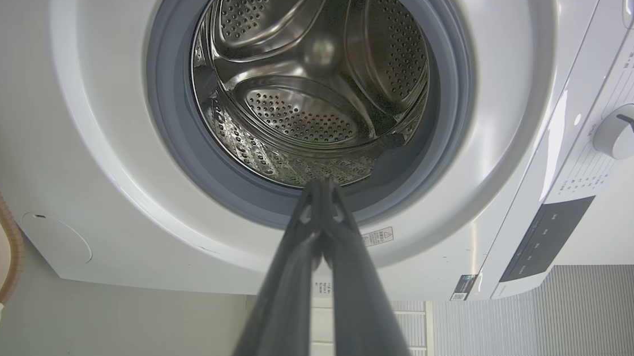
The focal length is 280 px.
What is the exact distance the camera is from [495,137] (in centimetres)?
29.7

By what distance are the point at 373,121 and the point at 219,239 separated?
0.466m

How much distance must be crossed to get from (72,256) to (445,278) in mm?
578

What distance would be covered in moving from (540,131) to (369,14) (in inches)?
16.65

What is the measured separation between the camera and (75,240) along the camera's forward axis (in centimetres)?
42.2

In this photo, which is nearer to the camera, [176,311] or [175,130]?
[175,130]

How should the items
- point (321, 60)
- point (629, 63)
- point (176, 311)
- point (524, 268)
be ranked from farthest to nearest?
point (176, 311), point (321, 60), point (524, 268), point (629, 63)

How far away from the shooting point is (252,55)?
635 millimetres

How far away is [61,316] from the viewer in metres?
0.523

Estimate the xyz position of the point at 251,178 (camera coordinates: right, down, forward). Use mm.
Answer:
(-98, 1, 424)

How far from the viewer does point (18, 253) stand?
1.057ft

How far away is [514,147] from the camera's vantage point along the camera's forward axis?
0.961 ft

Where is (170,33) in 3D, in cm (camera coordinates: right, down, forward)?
(-14.2, -14.1, 26.8)

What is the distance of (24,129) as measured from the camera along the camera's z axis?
319 millimetres

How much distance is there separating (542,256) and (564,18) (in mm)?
326

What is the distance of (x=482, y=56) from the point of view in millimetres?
256

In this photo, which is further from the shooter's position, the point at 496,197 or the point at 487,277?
the point at 487,277

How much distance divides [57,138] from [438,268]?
0.509m

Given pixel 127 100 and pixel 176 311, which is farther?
pixel 176 311

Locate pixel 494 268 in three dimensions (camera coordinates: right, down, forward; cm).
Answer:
(25.5, 13.1, 39.3)

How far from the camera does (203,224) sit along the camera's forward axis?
0.406 m

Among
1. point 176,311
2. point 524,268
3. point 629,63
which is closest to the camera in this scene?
point 629,63

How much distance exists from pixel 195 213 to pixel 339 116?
44.4cm
